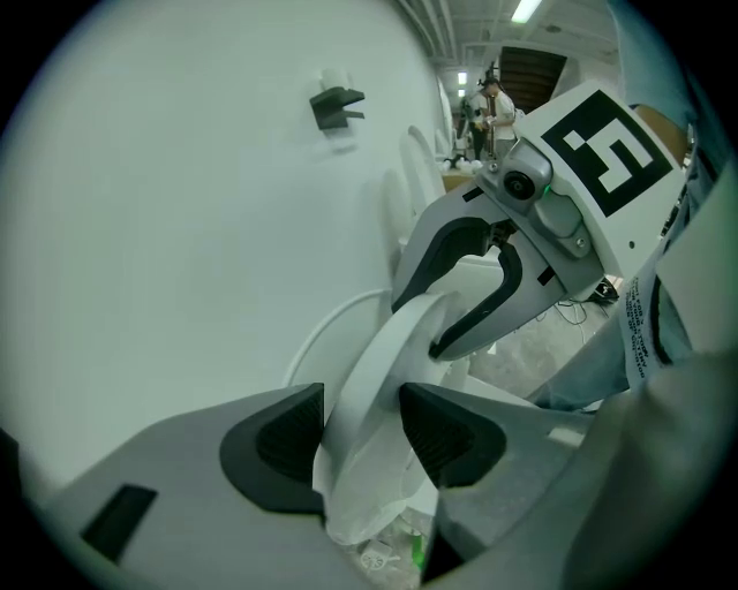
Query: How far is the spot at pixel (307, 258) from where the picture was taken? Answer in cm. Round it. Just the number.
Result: 47
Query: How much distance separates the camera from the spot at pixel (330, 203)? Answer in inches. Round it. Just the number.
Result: 20
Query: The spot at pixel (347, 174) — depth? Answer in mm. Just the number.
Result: 551
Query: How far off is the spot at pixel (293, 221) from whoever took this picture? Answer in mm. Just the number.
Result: 410
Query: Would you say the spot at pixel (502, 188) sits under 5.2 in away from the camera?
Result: Yes
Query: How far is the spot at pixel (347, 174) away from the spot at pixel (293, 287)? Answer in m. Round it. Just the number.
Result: 0.44
